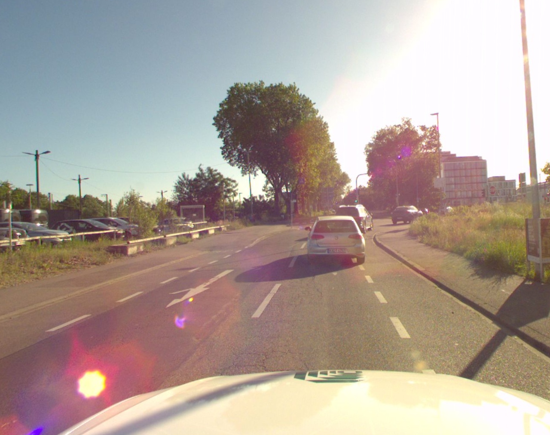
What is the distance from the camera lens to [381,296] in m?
7.43

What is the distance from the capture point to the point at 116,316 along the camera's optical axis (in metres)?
7.17

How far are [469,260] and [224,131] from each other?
2640 inches

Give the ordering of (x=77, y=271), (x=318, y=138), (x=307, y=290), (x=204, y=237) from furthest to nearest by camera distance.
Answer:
(x=318, y=138) > (x=204, y=237) > (x=77, y=271) > (x=307, y=290)

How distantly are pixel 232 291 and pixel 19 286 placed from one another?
5.93m

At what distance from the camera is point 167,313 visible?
23.1ft

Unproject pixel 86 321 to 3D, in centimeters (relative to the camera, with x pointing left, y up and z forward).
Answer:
(293, -162, 703)

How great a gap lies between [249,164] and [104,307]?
69.1 metres

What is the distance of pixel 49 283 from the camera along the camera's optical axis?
11.7m

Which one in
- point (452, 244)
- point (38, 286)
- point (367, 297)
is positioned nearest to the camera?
point (367, 297)

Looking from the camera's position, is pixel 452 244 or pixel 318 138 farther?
pixel 318 138

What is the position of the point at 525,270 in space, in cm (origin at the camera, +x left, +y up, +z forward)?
(-544, -113, 844)

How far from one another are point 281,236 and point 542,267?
19.4 m

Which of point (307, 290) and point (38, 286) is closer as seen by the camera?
point (307, 290)

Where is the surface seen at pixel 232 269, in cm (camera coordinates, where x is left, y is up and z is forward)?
(115, -147, 1240)

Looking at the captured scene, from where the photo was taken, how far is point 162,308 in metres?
7.33

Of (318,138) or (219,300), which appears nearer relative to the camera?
(219,300)

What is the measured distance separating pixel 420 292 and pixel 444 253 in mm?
5962

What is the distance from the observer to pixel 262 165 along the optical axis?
71.4 m

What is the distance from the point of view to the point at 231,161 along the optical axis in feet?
251

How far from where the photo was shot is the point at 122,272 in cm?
1345

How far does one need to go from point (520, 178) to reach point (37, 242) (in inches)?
2139

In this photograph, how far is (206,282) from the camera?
33.6 feet
